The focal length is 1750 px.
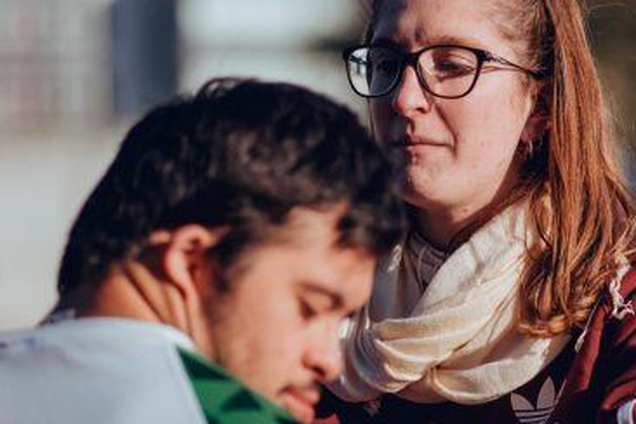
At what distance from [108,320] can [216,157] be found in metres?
0.19

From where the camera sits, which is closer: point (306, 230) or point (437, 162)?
point (306, 230)

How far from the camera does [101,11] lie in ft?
78.0

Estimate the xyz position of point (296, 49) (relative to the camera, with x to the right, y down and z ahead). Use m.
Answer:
(-0.37, -2.76, 29.87)

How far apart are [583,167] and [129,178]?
0.97 metres

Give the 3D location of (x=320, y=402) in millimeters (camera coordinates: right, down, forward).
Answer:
(4, 279, 2580)

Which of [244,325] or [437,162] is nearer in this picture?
[244,325]

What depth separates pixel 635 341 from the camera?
7.45 feet

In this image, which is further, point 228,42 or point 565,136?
point 228,42

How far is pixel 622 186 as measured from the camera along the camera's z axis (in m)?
2.57

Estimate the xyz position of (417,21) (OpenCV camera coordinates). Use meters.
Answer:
(0.15, -0.28, 2.58)

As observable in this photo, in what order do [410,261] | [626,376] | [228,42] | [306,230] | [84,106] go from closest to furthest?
1. [306,230]
2. [626,376]
3. [410,261]
4. [84,106]
5. [228,42]

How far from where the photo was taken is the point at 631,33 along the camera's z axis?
33.3 metres

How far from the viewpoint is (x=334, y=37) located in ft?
108

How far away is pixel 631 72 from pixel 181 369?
111 ft

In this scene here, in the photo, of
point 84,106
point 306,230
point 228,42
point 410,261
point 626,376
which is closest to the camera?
point 306,230

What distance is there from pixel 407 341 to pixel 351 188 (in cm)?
71

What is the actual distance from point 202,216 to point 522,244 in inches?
33.8

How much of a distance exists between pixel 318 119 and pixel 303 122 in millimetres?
21

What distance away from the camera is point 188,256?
1.74 m

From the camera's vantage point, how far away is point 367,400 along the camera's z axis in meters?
2.52

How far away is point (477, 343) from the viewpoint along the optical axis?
2.43 m

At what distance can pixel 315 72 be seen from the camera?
25527 millimetres
